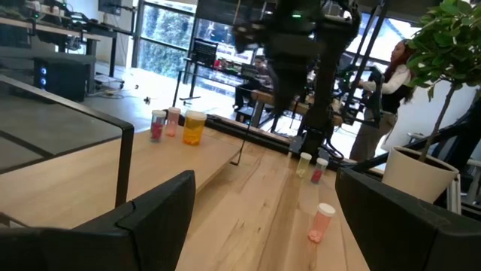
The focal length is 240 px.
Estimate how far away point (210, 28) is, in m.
3.702
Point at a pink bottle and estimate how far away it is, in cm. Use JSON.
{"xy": [326, 211], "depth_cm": 38.3}
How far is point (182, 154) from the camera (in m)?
0.473
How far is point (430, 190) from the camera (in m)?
0.522
